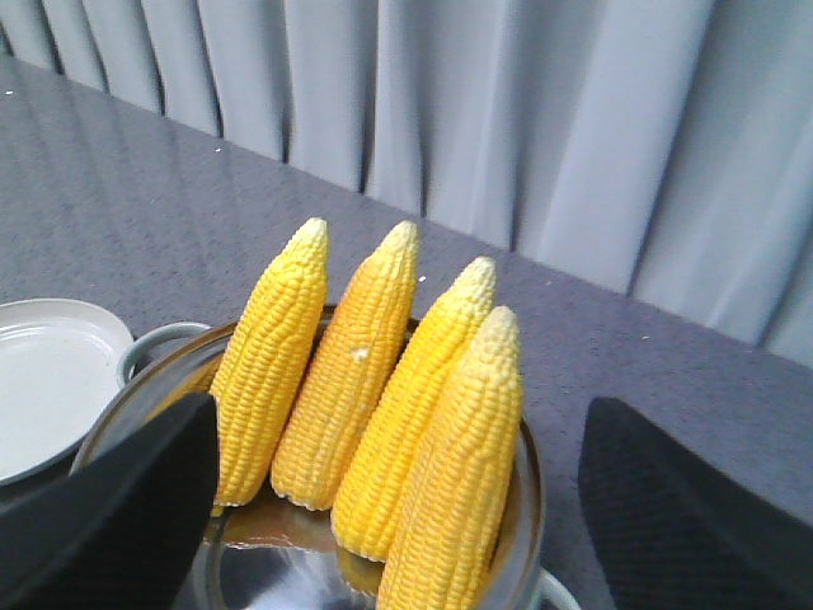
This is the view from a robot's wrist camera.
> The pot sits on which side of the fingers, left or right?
left
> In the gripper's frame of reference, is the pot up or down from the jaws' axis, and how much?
down: 21.1 cm
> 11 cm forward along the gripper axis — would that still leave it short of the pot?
yes
